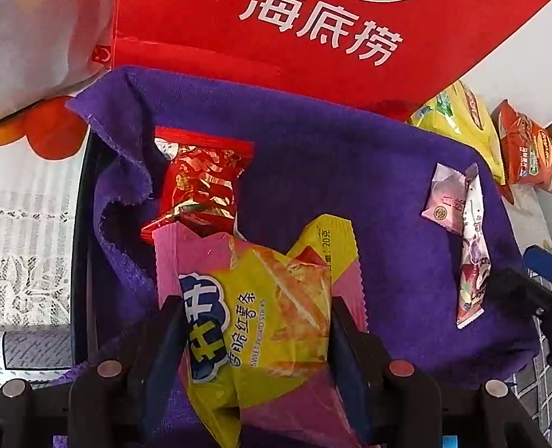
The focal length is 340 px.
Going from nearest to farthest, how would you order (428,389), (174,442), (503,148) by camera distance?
(428,389), (174,442), (503,148)

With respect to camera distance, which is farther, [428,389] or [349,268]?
[349,268]

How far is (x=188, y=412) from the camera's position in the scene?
0.433 ft

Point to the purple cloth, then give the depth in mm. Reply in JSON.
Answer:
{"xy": [342, 189], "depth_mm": 227}

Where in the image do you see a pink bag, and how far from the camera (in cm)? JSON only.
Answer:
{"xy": [266, 320], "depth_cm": 10.2}

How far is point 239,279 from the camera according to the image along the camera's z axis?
11.0 centimetres

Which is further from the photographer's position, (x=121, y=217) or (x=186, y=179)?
(x=186, y=179)

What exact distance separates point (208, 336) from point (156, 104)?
0.13 meters

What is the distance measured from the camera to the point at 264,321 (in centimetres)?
10.2

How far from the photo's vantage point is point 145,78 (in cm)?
16.2

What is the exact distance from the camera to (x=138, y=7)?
0.440ft

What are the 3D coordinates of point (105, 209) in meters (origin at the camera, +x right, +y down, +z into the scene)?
(-0.071, -0.006, 0.128)

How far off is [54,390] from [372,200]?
0.22 m

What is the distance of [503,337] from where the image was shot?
235 mm

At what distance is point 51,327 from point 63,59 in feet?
0.49

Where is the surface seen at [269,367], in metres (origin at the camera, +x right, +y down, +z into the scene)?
(-0.002, 0.043, 0.095)

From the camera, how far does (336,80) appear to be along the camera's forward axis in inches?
7.87

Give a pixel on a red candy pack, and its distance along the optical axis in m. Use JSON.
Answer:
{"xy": [201, 181], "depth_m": 0.161}

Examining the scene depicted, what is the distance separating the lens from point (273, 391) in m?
0.10

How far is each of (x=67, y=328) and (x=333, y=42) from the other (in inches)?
8.13
